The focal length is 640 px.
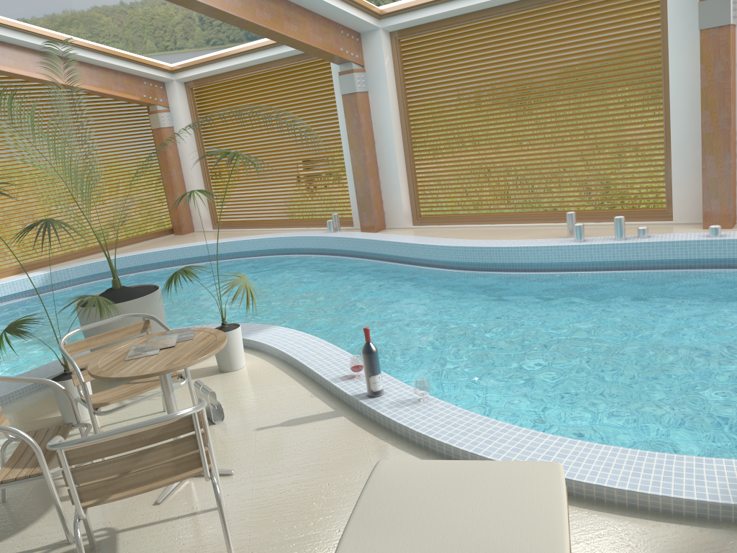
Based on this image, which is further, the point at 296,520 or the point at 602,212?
the point at 602,212

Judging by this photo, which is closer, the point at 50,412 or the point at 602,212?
the point at 50,412

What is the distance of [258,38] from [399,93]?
9150 millimetres

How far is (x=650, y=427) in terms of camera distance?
3.79 meters

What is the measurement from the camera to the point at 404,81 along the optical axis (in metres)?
9.85

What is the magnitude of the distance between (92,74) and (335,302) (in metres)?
7.35

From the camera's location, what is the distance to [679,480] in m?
2.69

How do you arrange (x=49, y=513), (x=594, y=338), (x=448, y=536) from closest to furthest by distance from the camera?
(x=448, y=536), (x=49, y=513), (x=594, y=338)

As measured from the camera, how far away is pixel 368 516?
2.14 metres

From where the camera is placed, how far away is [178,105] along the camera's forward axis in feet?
41.7

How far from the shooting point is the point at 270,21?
27.2 feet

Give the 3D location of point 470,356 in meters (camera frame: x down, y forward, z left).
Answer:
(0.66, 5.26, -0.84)

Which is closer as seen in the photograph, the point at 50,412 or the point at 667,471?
the point at 667,471

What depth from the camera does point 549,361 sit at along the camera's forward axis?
16.2 feet

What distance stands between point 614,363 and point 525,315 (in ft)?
4.60

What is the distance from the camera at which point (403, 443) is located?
3.48 metres

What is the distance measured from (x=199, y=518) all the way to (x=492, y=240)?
5.76m

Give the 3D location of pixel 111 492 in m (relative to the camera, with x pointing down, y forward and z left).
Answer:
(0.85, 2.53, 1.02)

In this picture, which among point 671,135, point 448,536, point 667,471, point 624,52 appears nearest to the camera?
point 448,536

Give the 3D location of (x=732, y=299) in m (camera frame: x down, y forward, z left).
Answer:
(0.21, 5.72, -3.26)

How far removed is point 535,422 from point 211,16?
6.36 m

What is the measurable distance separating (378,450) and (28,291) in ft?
29.2

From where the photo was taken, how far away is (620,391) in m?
4.29
